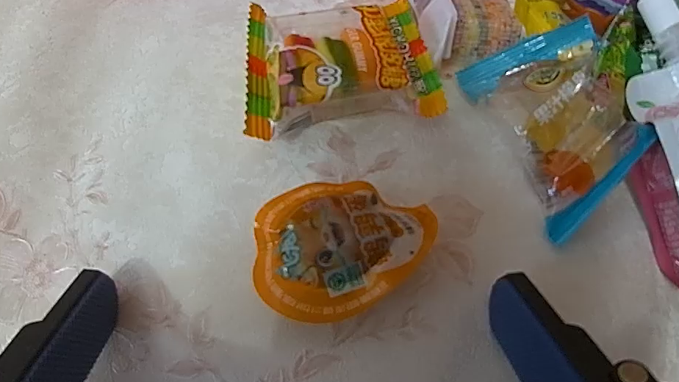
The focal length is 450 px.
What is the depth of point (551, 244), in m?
0.120
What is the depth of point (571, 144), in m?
0.119
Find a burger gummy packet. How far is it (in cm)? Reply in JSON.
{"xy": [358, 58], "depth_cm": 13.2}
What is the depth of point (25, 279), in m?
0.112
